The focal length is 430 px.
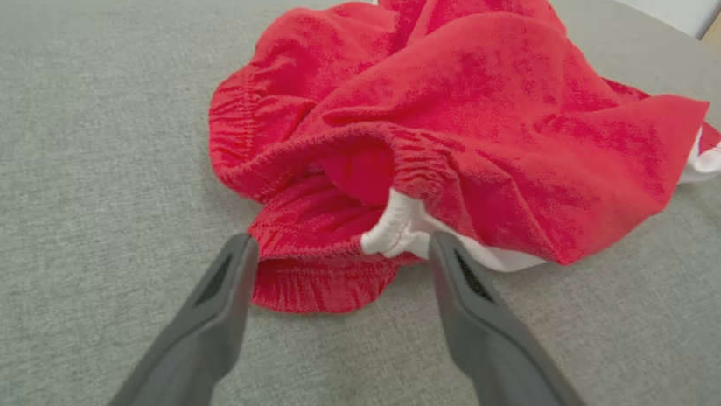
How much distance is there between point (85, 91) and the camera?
0.198 meters

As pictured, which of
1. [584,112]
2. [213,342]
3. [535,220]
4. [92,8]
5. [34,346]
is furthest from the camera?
[92,8]

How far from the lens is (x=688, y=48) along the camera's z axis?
0.466m

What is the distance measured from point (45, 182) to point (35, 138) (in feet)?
0.094

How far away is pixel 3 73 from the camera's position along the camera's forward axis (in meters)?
0.200

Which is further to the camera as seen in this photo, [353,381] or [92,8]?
[92,8]

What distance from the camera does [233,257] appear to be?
0.091m

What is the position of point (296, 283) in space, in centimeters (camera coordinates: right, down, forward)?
(-2.1, 2.6, 14.3)

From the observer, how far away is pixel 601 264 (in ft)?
0.658

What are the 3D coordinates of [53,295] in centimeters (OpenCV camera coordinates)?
(-9.9, 3.0, 13.3)

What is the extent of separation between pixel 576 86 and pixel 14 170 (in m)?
0.258

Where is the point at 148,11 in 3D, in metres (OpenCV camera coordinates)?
(-0.146, -0.132, 0.279)

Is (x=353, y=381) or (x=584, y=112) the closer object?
(x=353, y=381)

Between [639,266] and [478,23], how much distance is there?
0.438 ft

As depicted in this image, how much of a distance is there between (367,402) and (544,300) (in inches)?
3.44

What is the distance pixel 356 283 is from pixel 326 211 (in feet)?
0.090

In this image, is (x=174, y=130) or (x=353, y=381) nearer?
(x=353, y=381)

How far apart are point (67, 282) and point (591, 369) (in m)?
0.189

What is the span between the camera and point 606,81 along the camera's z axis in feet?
0.840

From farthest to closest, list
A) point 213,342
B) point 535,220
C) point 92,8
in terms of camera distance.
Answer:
point 92,8
point 535,220
point 213,342

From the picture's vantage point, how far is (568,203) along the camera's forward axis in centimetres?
16.7

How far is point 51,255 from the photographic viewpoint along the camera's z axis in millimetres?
140

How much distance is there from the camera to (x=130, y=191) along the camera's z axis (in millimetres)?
163
